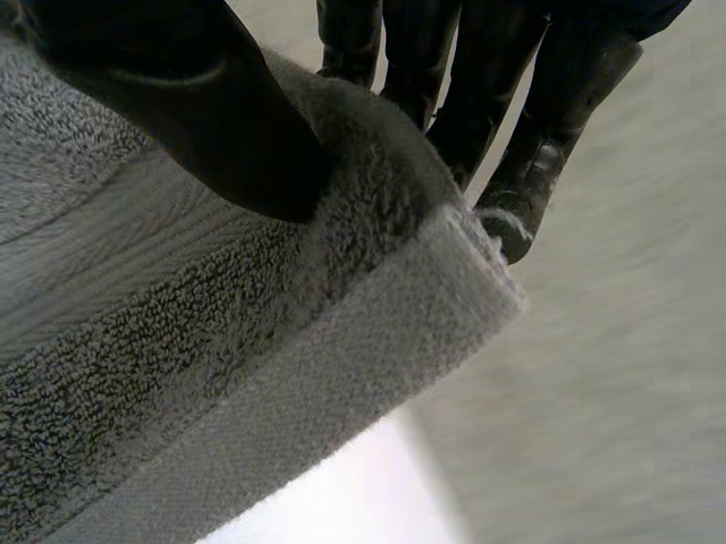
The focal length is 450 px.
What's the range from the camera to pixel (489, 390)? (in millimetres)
Around 599 mm.

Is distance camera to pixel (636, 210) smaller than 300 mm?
Nope

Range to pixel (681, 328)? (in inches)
I'd estimate 19.8 in.

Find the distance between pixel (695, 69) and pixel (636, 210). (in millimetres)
161 mm or so.

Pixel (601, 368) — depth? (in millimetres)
Looks like 539 mm.

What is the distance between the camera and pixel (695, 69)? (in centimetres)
Maybe 48.8 cm.

